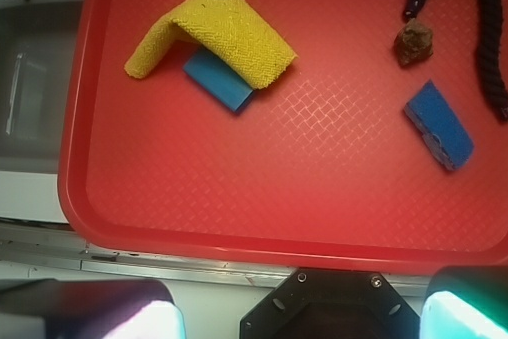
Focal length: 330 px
**How long is the blue sponge at (440, 123) at its longest point? Round it.**
~7 cm

**How much is the width of the blue sponge at (440, 123)? Round it.**
~3 cm

**Say the depth of the blue sponge at (440, 123). Round it.**
~27 cm

